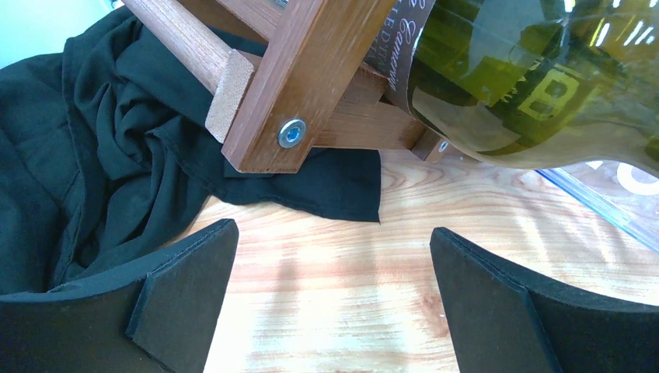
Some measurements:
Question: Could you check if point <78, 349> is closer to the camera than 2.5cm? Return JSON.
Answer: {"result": false}

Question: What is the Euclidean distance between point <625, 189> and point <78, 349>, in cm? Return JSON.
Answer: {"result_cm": 30.5}

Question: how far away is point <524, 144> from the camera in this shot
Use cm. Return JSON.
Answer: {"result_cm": 10.4}

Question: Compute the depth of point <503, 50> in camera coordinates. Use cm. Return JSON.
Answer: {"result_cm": 8.8}

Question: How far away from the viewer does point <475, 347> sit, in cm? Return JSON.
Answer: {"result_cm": 10.4}

